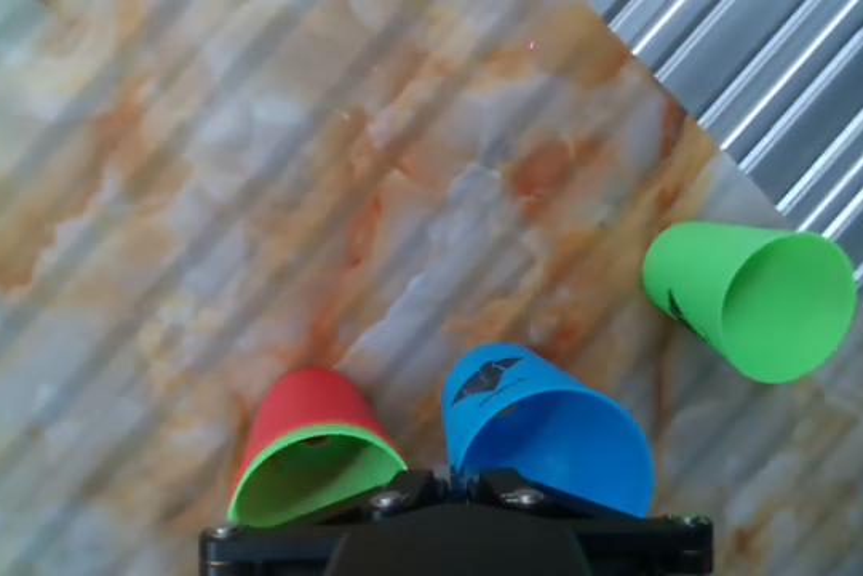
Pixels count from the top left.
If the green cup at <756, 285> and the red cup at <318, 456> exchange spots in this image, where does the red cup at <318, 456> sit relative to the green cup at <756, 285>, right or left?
Right
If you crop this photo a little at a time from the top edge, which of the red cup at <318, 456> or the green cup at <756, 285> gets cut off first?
The green cup
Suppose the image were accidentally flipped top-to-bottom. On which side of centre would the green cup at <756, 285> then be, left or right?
Right
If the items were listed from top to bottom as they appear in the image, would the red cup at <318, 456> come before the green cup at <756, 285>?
No
